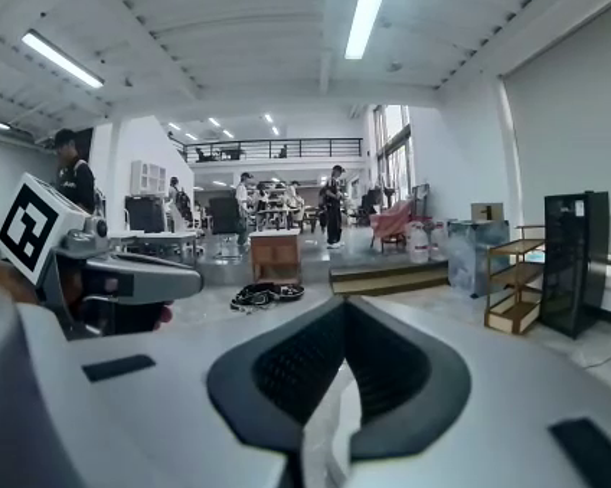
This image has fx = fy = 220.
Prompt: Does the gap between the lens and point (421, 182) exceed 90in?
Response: Yes

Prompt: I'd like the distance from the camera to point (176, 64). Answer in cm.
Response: About 198.9cm

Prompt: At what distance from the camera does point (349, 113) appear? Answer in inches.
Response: About 204.1in

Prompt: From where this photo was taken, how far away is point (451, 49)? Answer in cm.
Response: About 151.5cm

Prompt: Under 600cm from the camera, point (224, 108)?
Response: Yes

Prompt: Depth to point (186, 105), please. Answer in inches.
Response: About 106.9in

